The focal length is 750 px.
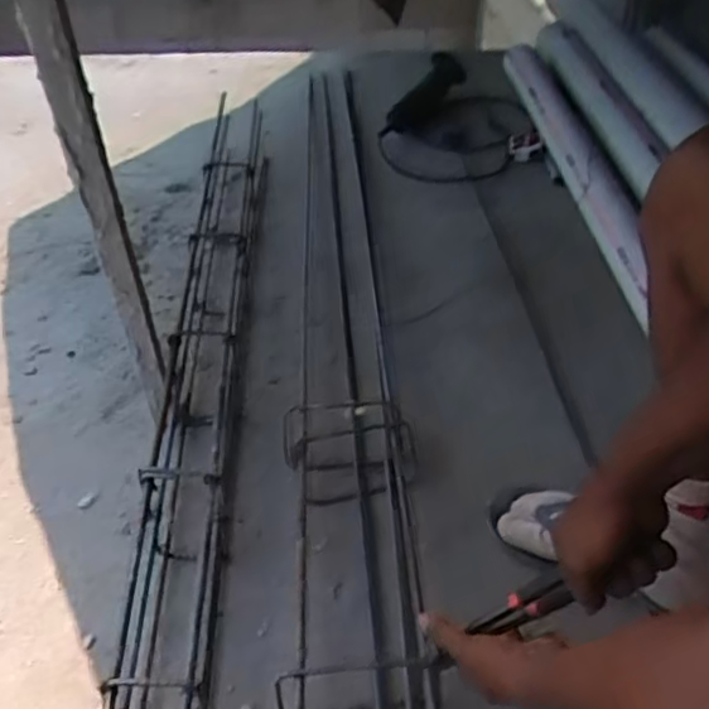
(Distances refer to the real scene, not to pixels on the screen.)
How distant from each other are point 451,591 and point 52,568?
46.9 cm

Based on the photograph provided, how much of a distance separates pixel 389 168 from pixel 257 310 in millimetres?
517

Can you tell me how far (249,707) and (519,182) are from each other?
1.09m

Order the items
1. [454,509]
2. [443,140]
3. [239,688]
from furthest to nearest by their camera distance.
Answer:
[443,140]
[454,509]
[239,688]

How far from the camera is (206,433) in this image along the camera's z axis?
3.408ft

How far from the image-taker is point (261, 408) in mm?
1032

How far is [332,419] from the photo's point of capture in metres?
0.97

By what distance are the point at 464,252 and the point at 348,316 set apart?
279 mm

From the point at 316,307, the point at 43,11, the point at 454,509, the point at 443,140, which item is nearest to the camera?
the point at 43,11

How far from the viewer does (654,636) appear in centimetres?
41.9

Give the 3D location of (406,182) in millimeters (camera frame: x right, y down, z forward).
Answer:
(106, -347, 1515)

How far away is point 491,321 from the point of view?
1.22 metres

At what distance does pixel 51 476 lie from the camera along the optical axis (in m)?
0.99

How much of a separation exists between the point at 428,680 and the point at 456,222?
935 millimetres

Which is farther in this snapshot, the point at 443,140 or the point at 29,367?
the point at 443,140

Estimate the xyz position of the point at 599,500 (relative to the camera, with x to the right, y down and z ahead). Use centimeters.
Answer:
(17.8, 10.6, 54.6)

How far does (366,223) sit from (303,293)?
0.958 feet

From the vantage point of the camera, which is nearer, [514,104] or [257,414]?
[257,414]

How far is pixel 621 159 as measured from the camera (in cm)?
146.3

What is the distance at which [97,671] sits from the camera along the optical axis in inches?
30.86

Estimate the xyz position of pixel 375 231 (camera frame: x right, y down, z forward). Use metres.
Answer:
(0.040, -0.237, 1.448)

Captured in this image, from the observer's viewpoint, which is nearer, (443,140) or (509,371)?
(509,371)

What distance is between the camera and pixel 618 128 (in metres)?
1.63
